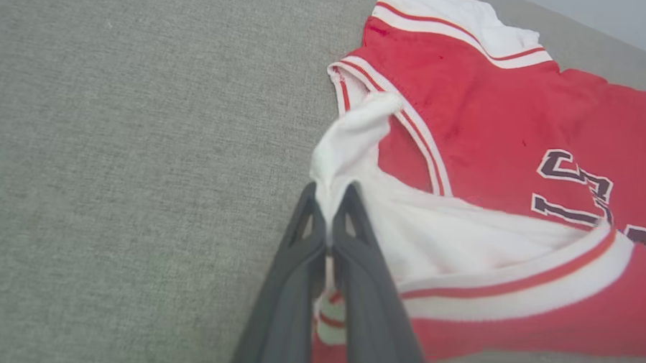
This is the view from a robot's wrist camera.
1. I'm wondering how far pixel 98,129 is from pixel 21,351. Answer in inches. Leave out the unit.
4.0
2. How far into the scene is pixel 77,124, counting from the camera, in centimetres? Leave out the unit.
18.3
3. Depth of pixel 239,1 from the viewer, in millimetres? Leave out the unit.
255
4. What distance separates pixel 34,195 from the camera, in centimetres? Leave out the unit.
16.3
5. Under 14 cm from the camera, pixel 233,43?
no
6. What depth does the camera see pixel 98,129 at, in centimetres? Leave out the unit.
18.4
